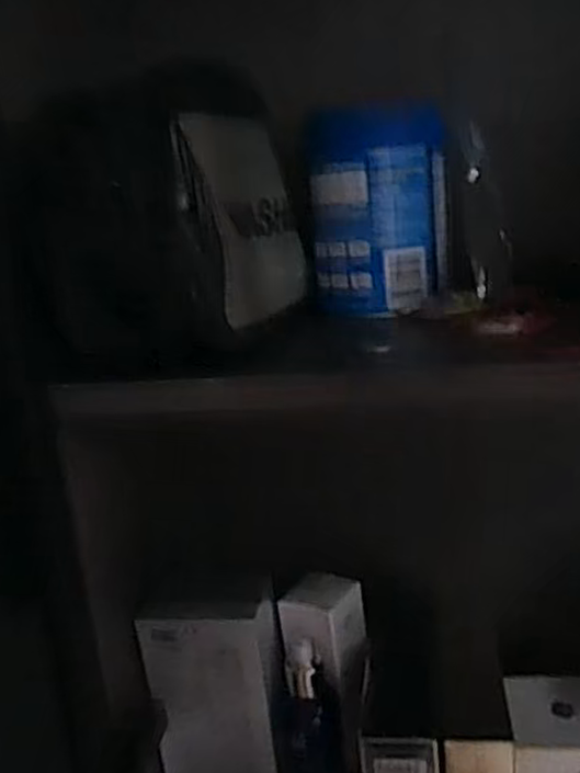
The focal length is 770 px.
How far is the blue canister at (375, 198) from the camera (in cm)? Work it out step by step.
Edge pixels: (374, 106), (374, 316)
Physical size: about 14.9 cm
Size in the image = 316 - 106 = 210 px
Depth = focal length * physical size / size in the image = 770 * 14.9 / 210 = 54.6 cm
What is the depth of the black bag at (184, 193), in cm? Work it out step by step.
Edge pixels: (166, 65), (166, 359)
Physical size: about 17.5 cm
Size in the image = 359 - 65 = 294 px
Depth = focal length * physical size / size in the image = 770 * 17.5 / 294 = 45.8 cm
